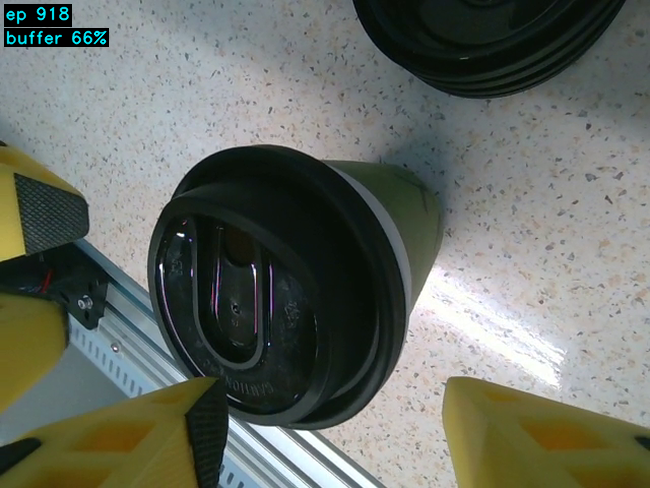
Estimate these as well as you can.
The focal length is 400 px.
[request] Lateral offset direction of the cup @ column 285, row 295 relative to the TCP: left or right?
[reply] Left
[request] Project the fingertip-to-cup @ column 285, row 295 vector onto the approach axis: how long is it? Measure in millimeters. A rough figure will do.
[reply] 18 millimetres
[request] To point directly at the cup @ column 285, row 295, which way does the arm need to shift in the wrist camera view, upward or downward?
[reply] Up
